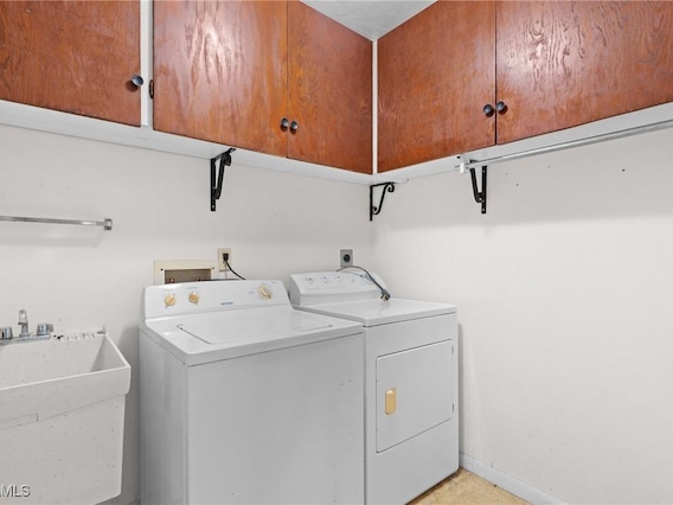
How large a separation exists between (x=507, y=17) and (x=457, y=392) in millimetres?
1685

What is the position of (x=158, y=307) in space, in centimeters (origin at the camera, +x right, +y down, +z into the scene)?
(-71, 22, 147)

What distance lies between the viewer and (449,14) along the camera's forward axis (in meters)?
1.63

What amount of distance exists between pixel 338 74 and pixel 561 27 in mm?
917

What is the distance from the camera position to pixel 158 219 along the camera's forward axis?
1598mm

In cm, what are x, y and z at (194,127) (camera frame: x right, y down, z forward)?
(-52, -46, 135)

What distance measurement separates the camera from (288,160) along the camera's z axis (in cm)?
170

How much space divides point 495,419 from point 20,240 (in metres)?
2.16

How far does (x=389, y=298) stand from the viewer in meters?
2.09

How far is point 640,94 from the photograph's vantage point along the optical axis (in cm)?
115

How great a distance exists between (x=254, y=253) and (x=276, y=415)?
902 millimetres

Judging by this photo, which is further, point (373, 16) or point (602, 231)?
point (373, 16)

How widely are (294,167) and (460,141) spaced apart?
2.63ft

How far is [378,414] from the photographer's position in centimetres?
153

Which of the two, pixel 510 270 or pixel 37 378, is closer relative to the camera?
pixel 37 378

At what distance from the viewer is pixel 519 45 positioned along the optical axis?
1409 millimetres

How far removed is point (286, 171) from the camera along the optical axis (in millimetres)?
1998

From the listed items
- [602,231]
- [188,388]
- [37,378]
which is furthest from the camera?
[602,231]

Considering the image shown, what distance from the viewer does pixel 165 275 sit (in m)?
1.62

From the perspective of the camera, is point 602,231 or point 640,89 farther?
point 602,231

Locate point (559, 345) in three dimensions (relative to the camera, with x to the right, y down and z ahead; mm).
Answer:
(961, 401, 1633)

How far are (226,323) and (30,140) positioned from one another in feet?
3.18

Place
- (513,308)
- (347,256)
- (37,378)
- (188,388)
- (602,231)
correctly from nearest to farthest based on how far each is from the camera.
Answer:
(188,388) → (37,378) → (602,231) → (513,308) → (347,256)
